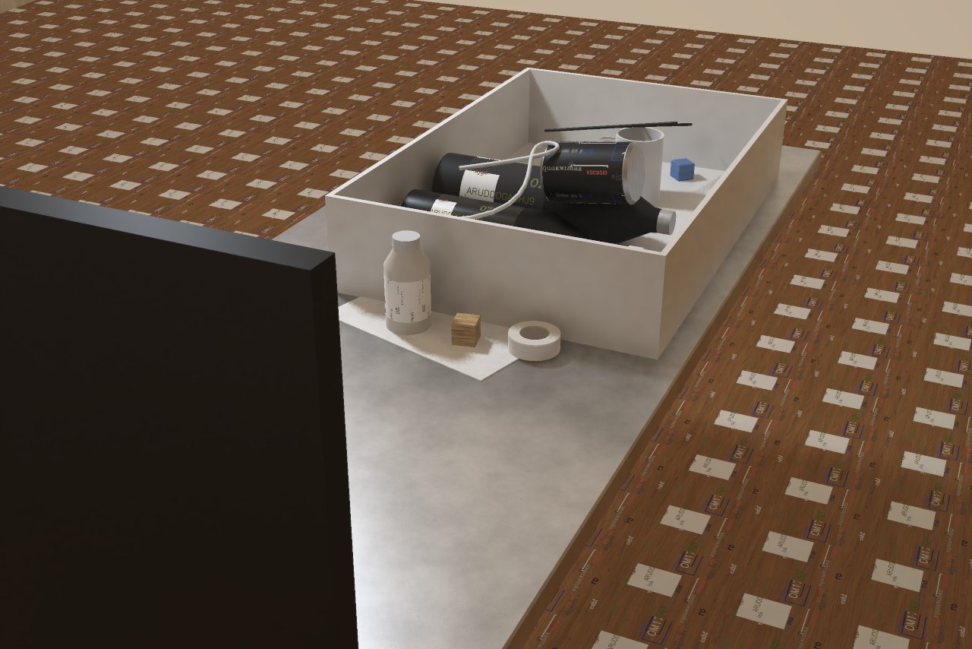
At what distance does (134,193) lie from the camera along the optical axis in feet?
12.686

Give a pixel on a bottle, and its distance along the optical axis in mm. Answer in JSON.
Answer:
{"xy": [407, 286], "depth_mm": 1280}

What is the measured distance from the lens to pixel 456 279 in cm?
132.6

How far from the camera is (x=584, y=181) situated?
1.403 metres

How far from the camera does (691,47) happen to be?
5.560 metres

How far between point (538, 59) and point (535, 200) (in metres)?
4.002

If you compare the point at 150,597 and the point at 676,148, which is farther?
the point at 676,148

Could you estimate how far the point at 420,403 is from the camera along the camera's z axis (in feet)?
3.879

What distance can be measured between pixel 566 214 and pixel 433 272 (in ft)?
0.755

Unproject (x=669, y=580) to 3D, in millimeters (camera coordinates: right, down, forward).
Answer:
(332, 462, 2159)

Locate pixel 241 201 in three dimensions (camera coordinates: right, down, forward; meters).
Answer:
(-0.782, -0.394, 3.811)

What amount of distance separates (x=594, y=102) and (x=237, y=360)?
1.351 m

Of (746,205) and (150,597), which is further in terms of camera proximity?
(746,205)

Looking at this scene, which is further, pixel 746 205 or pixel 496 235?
pixel 746 205

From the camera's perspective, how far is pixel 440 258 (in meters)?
1.323

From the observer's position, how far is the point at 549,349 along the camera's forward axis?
4.116 ft

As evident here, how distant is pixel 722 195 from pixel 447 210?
32.8cm

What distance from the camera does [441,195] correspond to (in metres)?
1.468
